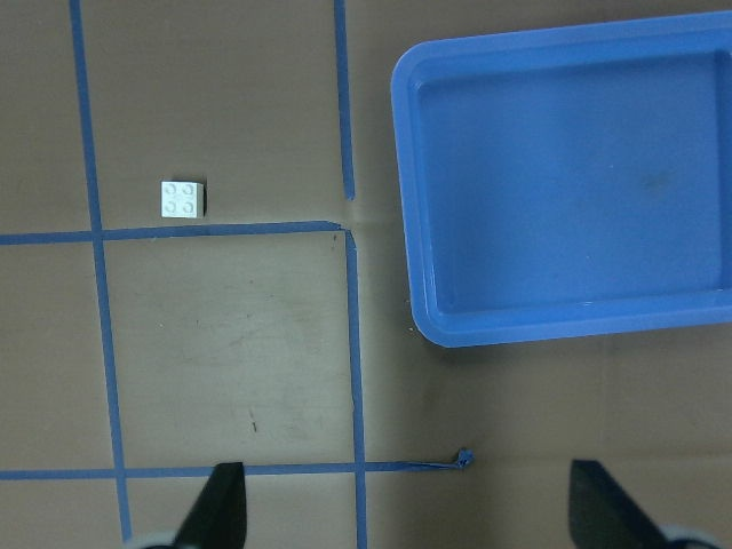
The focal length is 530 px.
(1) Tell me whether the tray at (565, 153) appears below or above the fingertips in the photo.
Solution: above
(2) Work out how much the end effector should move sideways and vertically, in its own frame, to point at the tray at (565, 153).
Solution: right: 16.4cm, up: 13.2cm
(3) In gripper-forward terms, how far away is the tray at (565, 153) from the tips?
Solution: 34.3cm
